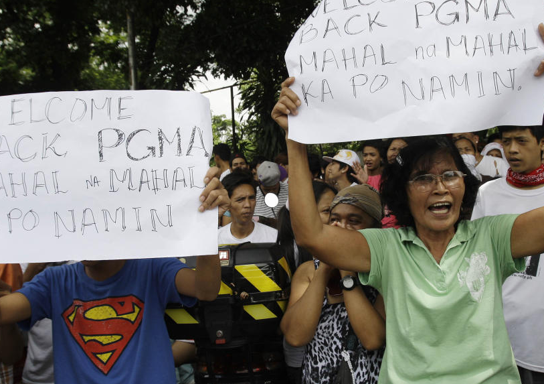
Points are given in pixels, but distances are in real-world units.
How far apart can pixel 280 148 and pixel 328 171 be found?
24.5 ft

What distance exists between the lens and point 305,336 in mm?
2236

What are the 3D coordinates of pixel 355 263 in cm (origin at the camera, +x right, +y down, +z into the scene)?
(32, 27, 200)

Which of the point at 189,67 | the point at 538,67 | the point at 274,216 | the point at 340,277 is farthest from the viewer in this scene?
the point at 189,67

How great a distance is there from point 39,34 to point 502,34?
610 inches

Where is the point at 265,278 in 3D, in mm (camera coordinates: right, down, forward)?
(-29, 410, 2456)

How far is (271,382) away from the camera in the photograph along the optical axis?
2.58 m

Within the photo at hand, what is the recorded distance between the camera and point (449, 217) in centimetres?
203

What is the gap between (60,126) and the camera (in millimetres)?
2056

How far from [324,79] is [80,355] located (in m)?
1.52

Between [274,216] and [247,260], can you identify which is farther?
[274,216]

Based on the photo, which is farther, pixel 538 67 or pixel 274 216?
pixel 274 216

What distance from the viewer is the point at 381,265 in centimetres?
203

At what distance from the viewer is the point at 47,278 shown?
226 centimetres

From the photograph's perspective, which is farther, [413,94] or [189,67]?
[189,67]

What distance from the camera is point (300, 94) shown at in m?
2.06

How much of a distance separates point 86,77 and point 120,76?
1634 mm

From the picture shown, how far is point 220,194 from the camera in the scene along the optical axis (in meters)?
2.03

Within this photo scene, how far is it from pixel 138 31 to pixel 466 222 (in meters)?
14.3

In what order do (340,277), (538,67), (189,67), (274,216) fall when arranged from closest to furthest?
(538,67) < (340,277) < (274,216) < (189,67)

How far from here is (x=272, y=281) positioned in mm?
2467

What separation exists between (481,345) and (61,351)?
1.67 m

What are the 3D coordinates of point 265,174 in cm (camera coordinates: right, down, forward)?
(-7, -21, 628)
